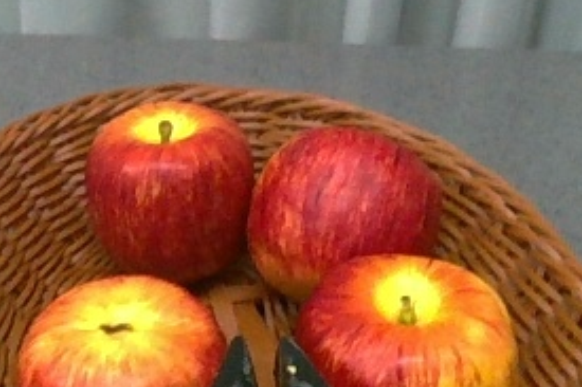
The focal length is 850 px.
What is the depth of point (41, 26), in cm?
62.4
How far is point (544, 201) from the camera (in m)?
0.442
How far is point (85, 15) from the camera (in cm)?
62.5
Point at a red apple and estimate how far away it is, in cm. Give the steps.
Pixel: (346, 193)
Endpoints: (248, 235), (429, 169)
Size in pixels = sqrt((429 - 248)^2 + (235 - 169)^2) = 193 px
Actual size: about 6.9 cm
Distance = focal length * actual size / size in pixels = 850 * 6.9 / 193 = 30.4 cm
